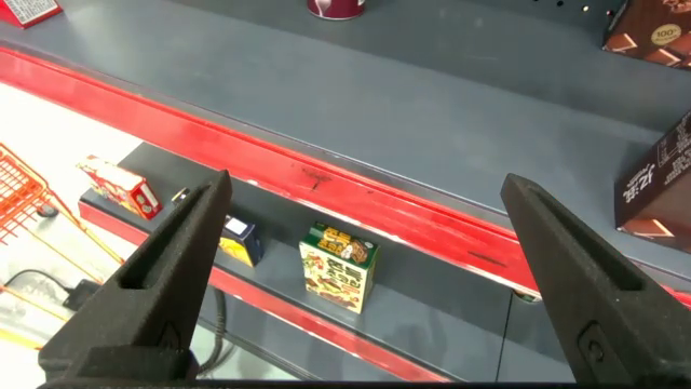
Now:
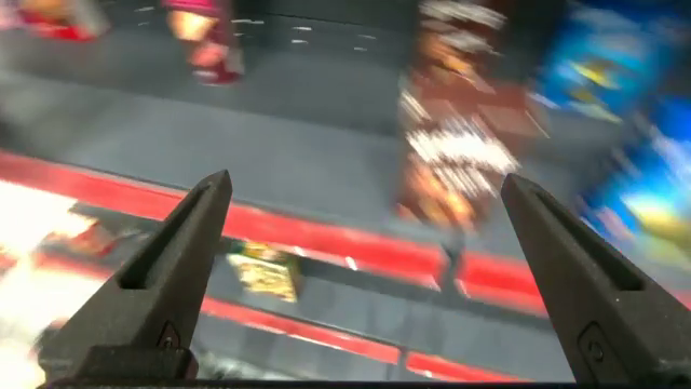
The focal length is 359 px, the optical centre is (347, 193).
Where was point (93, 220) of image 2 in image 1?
[139, 179]
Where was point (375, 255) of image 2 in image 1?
hidden
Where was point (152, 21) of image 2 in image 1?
out of view
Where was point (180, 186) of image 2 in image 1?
[280, 140]
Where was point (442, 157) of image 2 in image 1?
out of view
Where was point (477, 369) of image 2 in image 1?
out of view
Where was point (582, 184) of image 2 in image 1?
out of view
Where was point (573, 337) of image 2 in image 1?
on the gripper
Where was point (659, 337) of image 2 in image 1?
on the gripper
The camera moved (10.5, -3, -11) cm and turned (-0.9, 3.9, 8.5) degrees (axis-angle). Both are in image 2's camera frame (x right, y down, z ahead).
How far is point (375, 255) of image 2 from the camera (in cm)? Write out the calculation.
Same point in image 1: hidden, so can't triangulate
Depth ≈ 38.0 cm
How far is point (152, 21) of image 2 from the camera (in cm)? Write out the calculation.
Same point in image 1: out of view, so can't triangulate
Depth ≈ 57.8 cm
